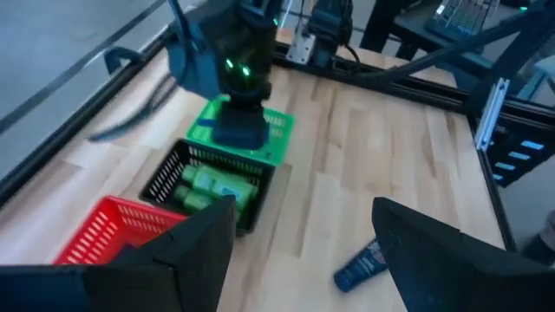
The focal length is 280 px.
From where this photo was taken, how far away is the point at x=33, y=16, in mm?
Roughly 2424 millimeters from the viewpoint.

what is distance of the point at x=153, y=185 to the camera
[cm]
38.0 centimeters.

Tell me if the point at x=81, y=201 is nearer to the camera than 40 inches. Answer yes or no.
Yes

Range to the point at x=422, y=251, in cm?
About 7.6 centimeters.

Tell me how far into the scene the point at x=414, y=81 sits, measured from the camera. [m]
Close to 0.667 meters.

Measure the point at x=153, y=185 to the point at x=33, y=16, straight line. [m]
It's about 3.117 meters.

